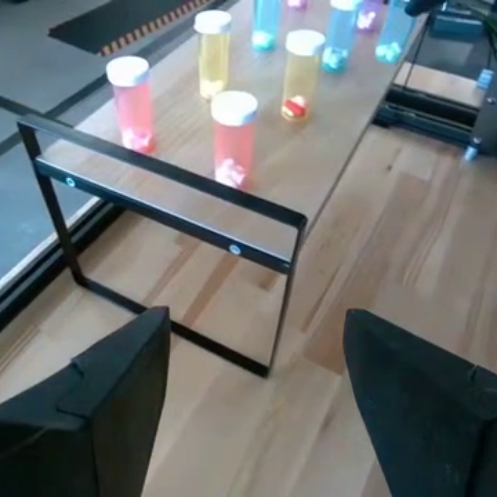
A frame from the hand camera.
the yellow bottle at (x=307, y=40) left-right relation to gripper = Right
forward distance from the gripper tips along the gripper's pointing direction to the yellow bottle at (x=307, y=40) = 24.5 cm
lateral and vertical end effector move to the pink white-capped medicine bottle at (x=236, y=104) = Left: 0.4 cm, up: 4.8 cm
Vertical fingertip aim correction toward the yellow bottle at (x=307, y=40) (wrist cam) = Up
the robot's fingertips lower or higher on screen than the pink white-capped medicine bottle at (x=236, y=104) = Lower
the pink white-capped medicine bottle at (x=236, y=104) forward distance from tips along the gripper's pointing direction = 17.2 cm
